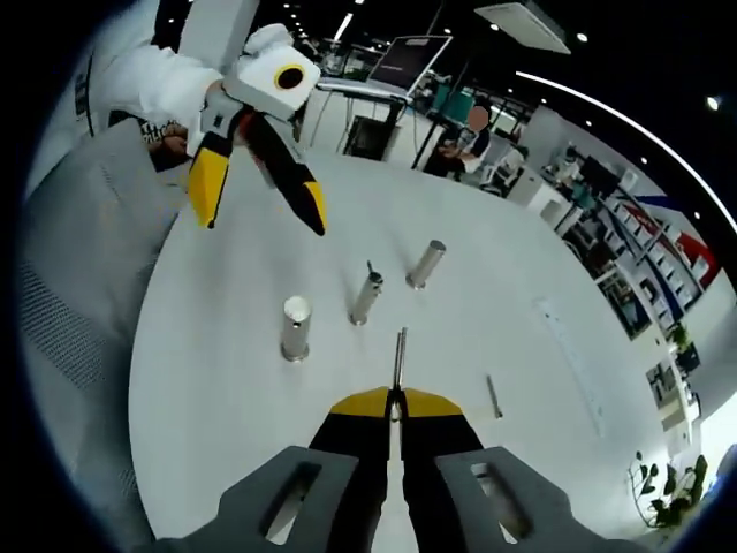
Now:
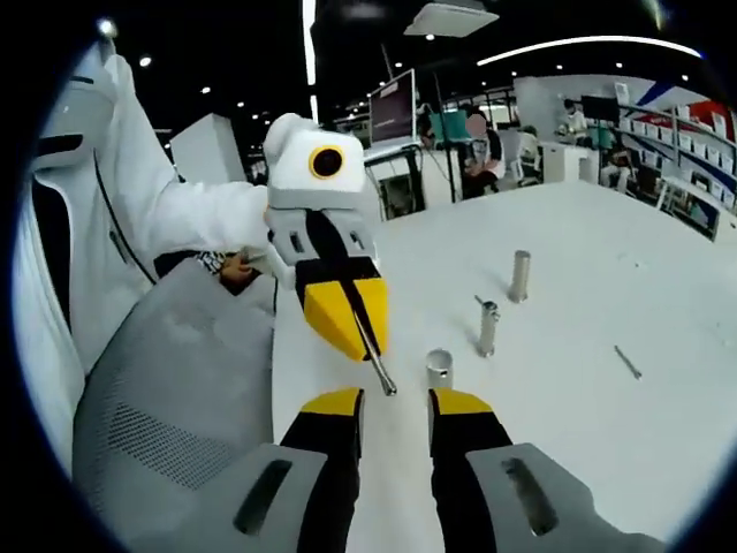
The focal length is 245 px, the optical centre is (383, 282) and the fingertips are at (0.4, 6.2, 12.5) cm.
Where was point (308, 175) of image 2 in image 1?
[269, 81]
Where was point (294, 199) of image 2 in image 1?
[245, 94]
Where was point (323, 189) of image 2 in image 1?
[273, 96]
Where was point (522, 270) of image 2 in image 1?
[430, 259]
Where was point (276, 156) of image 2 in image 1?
[254, 55]
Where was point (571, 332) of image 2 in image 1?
[448, 342]
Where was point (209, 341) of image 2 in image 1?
[118, 207]
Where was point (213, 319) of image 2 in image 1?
[129, 187]
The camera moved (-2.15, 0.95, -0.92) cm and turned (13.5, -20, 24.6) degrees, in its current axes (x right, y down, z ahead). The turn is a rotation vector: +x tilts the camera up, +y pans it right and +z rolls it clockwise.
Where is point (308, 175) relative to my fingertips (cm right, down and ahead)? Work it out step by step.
In image 1: (269, 81)
Lens distortion: too large to triangulate
Depth ≈ 16.2 cm
Right of the camera ≈ -5.5 cm
Down from the camera ≈ -7.8 cm
Offset = (right, down, depth) − fingertips = (-5.5, -7.8, 16.2) − (0.4, 6.2, 12.5) = (-5.9, -14.0, 3.7) cm
Between the fingers? no
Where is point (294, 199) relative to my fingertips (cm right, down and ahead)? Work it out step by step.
In image 1: (245, 94)
Lens distortion: too large to triangulate
Depth ≈ 17.1 cm
Right of the camera ≈ -6.8 cm
Down from the camera ≈ -6.3 cm
Offset = (right, down, depth) − fingertips = (-6.8, -6.3, 17.1) − (0.4, 6.2, 12.5) = (-7.2, -12.5, 4.6) cm
Between the fingers? no
